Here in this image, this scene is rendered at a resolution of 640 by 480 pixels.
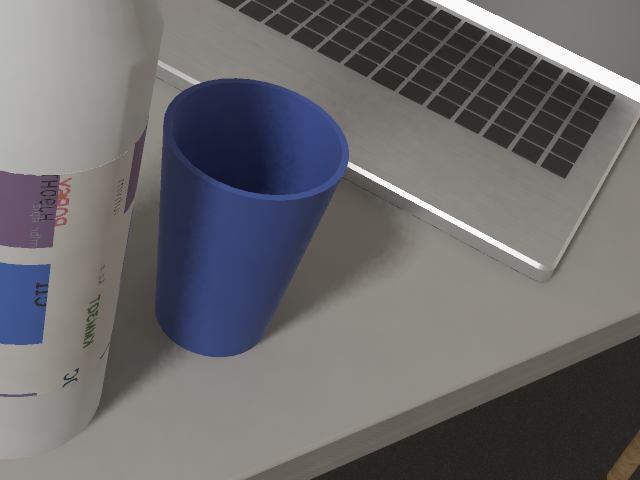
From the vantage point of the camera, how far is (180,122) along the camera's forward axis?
0.455 metres

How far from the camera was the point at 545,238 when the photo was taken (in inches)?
23.42

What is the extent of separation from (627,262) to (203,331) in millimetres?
262

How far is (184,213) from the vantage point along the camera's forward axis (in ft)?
1.431

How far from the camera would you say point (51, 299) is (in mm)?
375

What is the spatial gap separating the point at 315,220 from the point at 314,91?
21.1 centimetres

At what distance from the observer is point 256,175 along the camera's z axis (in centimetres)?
49.5

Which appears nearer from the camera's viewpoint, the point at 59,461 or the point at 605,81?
the point at 59,461

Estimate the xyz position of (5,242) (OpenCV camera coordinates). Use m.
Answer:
(-0.101, 0.001, 0.352)

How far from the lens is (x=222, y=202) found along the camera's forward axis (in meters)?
0.420

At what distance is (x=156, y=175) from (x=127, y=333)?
0.363 ft

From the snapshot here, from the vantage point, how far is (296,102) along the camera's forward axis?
1.540ft

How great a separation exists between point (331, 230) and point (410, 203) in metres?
0.049

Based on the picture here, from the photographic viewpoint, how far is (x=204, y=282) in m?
0.457

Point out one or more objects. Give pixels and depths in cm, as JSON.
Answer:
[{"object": "cup", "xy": [233, 230], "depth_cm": 43.0}]

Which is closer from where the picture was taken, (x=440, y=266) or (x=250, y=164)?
(x=250, y=164)

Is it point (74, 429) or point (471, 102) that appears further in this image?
point (471, 102)

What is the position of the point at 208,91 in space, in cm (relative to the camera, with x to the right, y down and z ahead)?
(-4.7, -6.2, 46.1)
